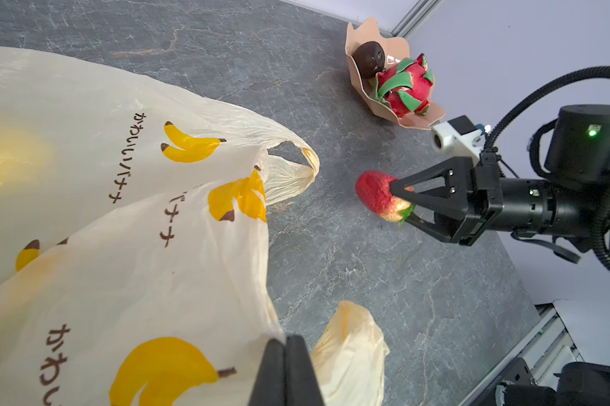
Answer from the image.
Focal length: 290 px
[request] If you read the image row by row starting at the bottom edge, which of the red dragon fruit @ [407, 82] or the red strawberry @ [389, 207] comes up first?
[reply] The red strawberry.
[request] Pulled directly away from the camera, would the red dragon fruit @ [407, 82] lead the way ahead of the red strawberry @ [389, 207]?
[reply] Yes.
